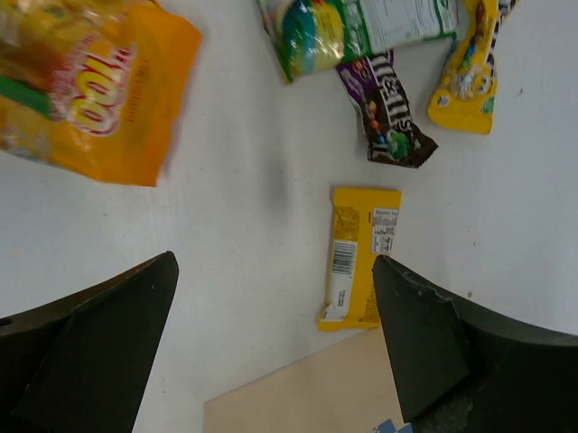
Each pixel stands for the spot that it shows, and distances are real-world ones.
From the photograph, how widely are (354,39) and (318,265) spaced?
0.200 meters

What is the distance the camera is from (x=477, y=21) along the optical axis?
288 millimetres

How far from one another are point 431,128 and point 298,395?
0.917ft

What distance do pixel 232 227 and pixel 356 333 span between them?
16.8 cm

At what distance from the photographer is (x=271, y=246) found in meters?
0.335

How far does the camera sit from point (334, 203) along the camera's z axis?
0.323 m

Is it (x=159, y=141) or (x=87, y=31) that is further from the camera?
(x=159, y=141)

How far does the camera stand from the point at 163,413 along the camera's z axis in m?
0.356

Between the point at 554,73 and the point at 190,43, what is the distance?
33.5 cm

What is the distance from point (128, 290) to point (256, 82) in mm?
244

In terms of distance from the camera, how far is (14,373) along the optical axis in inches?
2.42

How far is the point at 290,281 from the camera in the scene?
13.54 inches

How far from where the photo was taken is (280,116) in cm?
31.2

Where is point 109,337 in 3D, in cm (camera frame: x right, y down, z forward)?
(-4.8, 3.1, 9.4)

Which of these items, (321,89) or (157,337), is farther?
(321,89)

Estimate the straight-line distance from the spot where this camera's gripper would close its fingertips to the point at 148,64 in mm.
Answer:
178

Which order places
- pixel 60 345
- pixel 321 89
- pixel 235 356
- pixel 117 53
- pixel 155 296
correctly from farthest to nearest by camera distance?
1. pixel 235 356
2. pixel 321 89
3. pixel 117 53
4. pixel 155 296
5. pixel 60 345

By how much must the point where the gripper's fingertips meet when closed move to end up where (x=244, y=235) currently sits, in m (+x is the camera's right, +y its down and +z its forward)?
(-0.035, -0.003, 0.180)

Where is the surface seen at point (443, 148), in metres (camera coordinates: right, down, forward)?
(0.147, -0.070, 0.336)

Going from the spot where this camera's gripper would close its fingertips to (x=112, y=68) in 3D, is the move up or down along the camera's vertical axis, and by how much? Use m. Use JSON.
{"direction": "up", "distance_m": 0.115}

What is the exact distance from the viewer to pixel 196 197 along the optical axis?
1.040 ft

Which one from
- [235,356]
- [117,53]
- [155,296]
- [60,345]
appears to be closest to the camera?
[60,345]

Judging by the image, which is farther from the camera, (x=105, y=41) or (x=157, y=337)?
(x=105, y=41)

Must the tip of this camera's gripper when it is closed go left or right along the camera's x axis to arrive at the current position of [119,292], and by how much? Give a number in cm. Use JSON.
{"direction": "left", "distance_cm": 4.1}

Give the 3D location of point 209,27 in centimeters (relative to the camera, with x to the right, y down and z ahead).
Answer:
(-6.6, -16.1, 29.0)

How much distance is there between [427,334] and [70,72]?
0.248 m

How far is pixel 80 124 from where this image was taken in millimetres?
226
